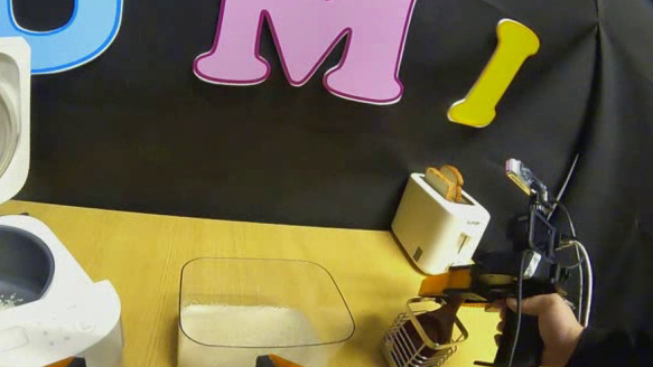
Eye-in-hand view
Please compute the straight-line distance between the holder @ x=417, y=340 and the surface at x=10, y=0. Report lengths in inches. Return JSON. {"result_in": 30.7}
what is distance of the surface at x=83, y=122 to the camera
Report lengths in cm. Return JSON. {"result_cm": 47.3}
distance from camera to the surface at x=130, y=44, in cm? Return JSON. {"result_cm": 42.6}
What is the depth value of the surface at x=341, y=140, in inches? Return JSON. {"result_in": 25.8}
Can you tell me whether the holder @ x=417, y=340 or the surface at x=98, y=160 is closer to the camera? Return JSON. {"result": "holder @ x=417, y=340"}
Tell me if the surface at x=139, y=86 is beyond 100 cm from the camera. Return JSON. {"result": false}
